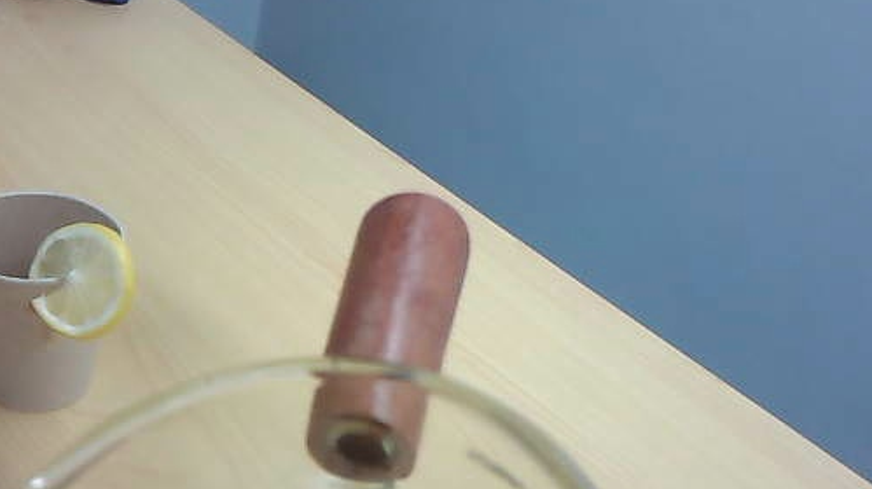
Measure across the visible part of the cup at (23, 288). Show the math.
Real size ≈ 10.8 cm
Edges: (0, 403), (43, 192)
Apparent size = √((43 − 0)² + (403 − 192)²) = 215 px
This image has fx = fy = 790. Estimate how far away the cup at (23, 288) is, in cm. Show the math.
Depth = focal length × real size ÷ apparent size = 790 × 10.8 ÷ 215 = 39.7 cm
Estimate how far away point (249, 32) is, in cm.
263.7
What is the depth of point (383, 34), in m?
2.240
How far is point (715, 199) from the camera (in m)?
1.674
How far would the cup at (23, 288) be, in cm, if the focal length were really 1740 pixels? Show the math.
Depth = focal length × real size ÷ apparent size = 1740 × 10.8 ÷ 215 = 87.4 cm
